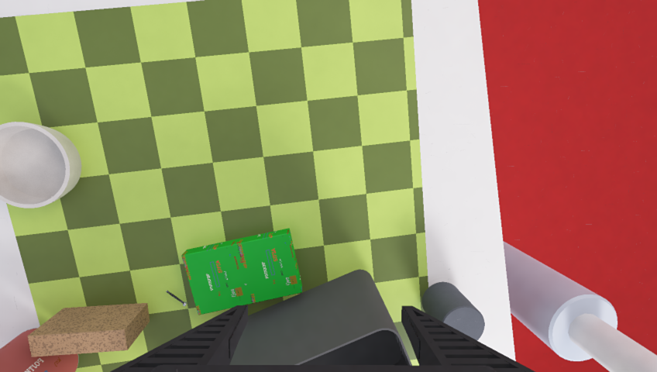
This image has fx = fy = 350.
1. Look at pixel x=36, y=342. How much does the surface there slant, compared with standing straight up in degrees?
90
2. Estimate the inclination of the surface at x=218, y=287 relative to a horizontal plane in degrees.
0
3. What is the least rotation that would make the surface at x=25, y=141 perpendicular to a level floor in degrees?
90
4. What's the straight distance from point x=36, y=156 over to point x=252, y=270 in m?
0.25
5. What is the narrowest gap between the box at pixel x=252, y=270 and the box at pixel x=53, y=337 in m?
0.06
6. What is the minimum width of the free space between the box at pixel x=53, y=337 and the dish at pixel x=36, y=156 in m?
0.12
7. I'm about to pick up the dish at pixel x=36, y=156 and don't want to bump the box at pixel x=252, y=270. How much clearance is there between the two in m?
0.13
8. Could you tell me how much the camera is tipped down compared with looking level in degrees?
79
